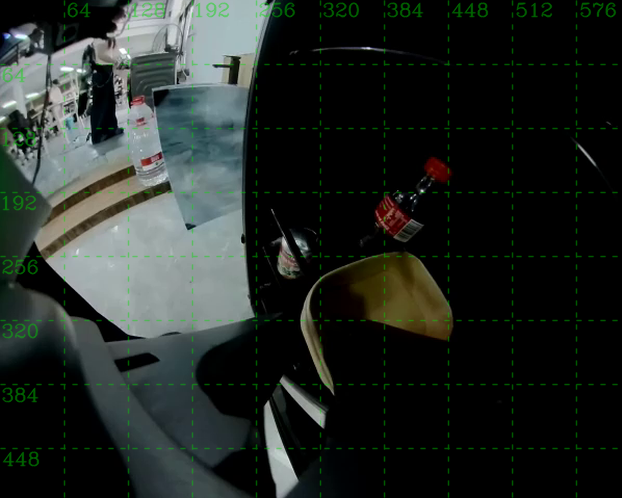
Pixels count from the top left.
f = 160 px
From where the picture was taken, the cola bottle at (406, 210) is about 15 centimetres away.
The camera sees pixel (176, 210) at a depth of 97 centimetres.
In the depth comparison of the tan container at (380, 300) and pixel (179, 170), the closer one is the tan container at (380, 300).
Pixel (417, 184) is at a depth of 14 centimetres.
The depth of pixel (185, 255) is 83 centimetres.
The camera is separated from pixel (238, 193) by 104 centimetres.
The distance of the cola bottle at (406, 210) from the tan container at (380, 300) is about 10 centimetres.
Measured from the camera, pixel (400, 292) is 18 centimetres away.
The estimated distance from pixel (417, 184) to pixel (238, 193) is 116 centimetres.
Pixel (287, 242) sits 22 centimetres from the camera.
